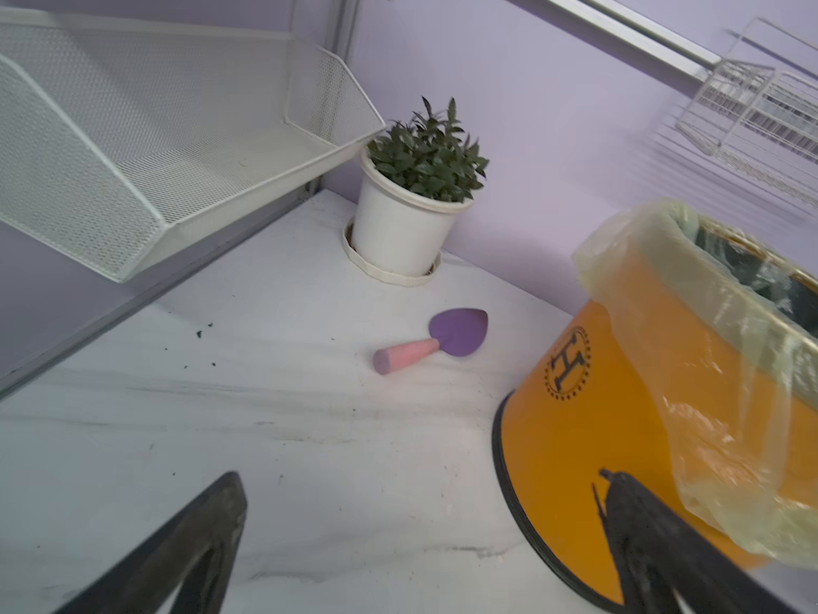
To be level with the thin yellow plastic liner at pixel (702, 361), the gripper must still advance 0.09 m.
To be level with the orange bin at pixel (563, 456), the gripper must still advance 0.14 m.
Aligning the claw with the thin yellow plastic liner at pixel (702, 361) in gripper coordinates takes 0.14 m to the right and 0.03 m down.
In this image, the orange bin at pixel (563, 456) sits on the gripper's right.
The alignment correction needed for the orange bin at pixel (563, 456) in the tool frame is 0.11 m to the right and 0.16 m down.
